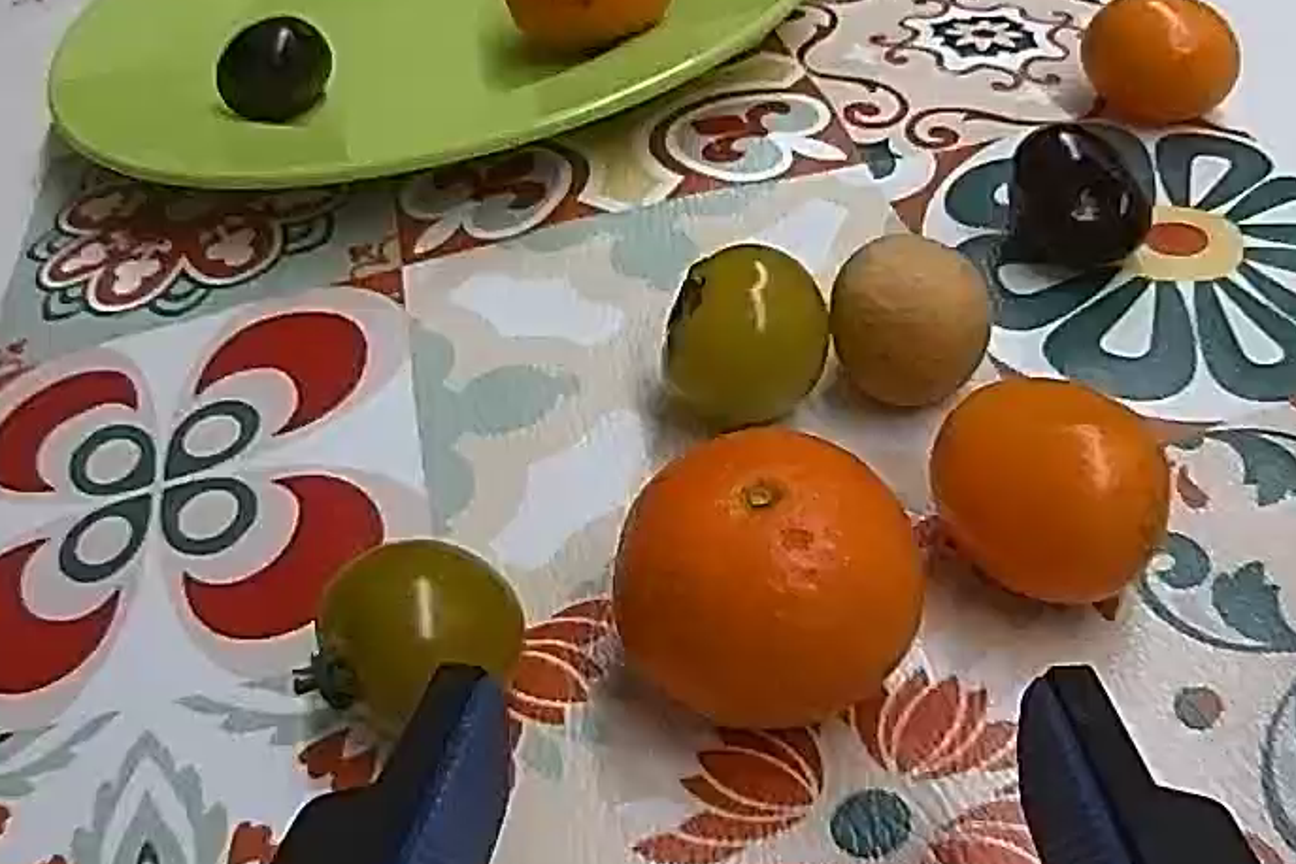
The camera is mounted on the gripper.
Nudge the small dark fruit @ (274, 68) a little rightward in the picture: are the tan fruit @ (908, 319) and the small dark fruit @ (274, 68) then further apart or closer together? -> closer together
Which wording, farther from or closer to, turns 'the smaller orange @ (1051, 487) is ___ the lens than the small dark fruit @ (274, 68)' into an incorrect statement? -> farther from
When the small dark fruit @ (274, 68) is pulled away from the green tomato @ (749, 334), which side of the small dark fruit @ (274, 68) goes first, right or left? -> left
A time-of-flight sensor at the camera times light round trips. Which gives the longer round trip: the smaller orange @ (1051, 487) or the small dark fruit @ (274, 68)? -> the small dark fruit
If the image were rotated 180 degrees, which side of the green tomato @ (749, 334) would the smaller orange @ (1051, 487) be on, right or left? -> left
